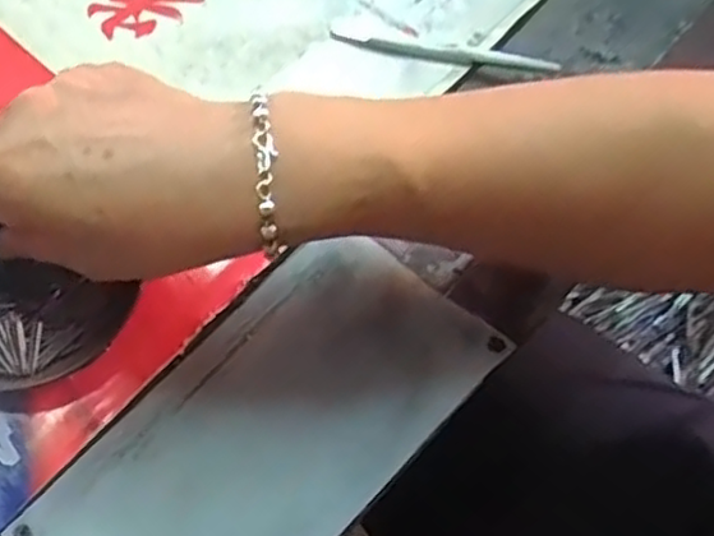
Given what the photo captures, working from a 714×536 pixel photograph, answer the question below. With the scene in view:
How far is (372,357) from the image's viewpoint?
1.132 ft

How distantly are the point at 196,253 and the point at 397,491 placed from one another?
0.976 feet

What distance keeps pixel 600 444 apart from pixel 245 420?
0.704 feet

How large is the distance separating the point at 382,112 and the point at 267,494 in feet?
0.486

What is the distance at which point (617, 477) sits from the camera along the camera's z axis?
466 mm

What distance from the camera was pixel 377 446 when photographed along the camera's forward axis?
33.1cm

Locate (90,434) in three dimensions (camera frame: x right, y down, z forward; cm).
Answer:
(-10.8, 6.7, 31.8)

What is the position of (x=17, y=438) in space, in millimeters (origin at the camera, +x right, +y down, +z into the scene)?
(-138, 69, 315)

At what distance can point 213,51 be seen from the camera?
40.5cm

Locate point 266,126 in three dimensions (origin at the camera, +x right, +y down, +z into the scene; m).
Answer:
(-0.030, -0.044, 0.267)

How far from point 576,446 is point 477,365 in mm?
142

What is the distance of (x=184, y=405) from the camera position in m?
0.327

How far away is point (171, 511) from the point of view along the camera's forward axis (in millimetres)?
311

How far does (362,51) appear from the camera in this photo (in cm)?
41.2

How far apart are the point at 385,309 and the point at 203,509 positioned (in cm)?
11.2

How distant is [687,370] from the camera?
1.097 metres

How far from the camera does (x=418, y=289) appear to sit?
1.186ft

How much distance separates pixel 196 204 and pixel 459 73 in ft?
0.635
